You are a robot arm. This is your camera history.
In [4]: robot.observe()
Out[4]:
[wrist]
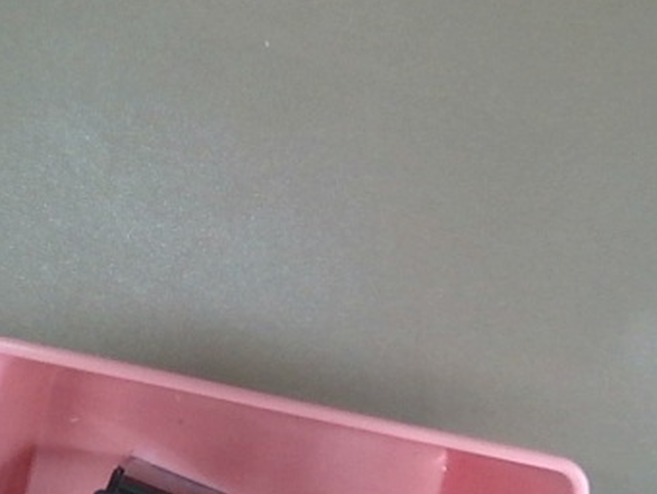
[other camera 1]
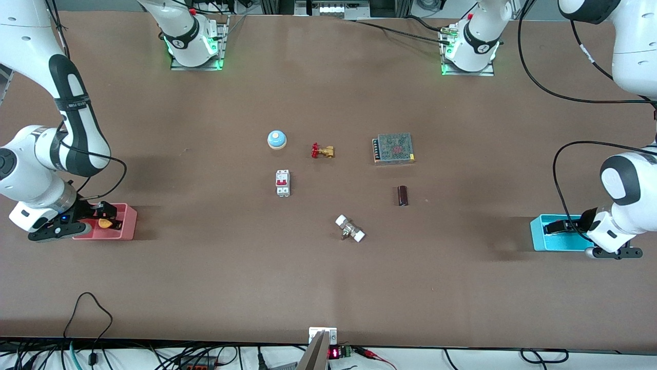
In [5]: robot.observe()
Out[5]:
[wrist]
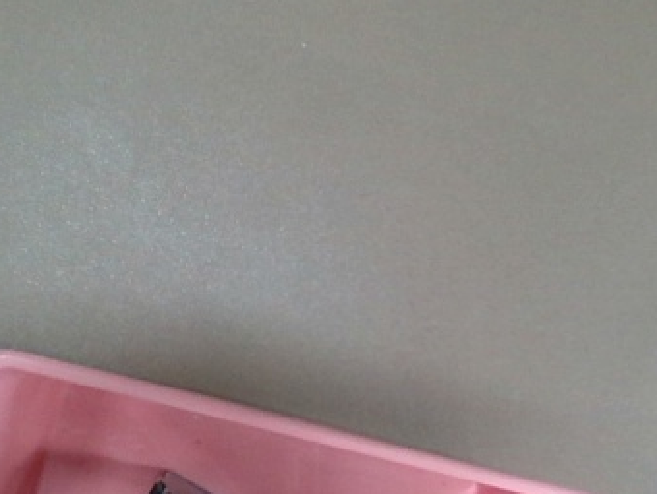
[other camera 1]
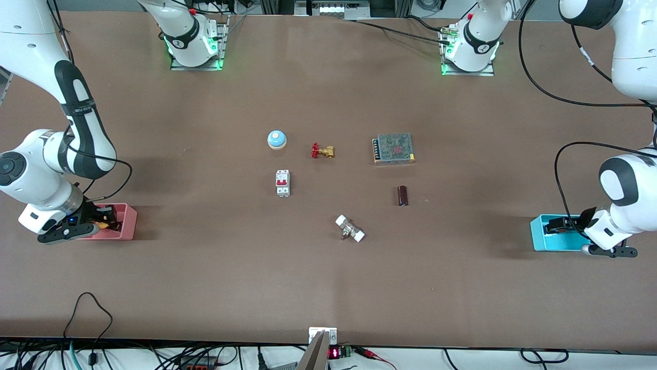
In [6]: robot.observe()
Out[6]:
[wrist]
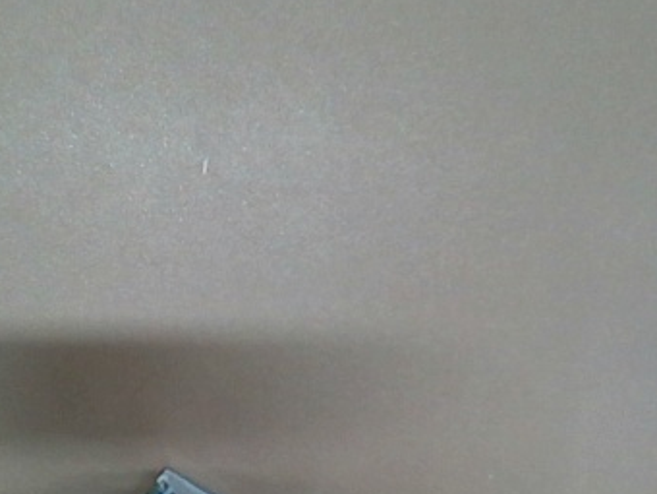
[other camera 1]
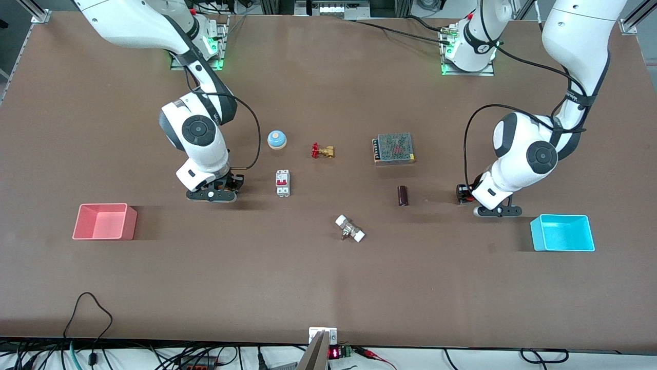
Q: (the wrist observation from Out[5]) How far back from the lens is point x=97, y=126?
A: approx. 8.4 inches
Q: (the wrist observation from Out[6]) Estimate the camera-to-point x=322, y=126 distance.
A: approx. 8.5 inches
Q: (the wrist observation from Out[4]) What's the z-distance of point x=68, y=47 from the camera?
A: approx. 8.9 inches
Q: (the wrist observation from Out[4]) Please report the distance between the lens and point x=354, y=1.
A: approx. 9.6 inches
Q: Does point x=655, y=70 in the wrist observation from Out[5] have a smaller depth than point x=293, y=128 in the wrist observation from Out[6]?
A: no
